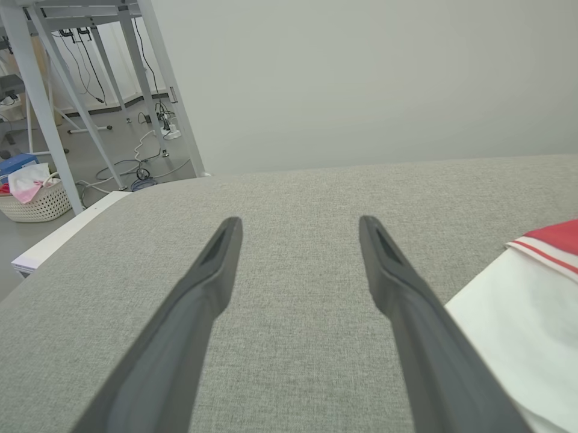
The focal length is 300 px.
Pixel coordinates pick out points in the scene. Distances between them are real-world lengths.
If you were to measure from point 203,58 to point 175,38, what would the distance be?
6.4 cm

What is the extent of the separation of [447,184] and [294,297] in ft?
0.741

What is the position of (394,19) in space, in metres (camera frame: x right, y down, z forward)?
(0.184, -0.346, 0.495)

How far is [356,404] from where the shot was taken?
0.169 m

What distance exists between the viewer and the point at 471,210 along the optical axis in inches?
11.25

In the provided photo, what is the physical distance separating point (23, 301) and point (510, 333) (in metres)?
0.423

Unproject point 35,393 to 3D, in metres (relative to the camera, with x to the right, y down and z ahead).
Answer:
(-0.181, 0.127, 0.201)

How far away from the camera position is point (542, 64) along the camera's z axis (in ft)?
1.654

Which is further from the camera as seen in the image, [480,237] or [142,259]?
[142,259]

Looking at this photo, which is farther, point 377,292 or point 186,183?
point 186,183

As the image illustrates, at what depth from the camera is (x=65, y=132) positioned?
239.2 cm

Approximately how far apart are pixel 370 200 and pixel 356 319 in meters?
0.153

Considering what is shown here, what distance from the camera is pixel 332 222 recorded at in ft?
0.985

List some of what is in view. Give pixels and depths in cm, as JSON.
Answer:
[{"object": "sleeve", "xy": [535, 337], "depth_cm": 17.8}, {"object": "basket", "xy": [32, 198], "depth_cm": 110.6}]

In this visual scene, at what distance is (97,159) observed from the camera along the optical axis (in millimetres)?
1748

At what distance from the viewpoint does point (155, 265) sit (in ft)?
0.957

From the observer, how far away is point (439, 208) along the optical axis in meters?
0.295
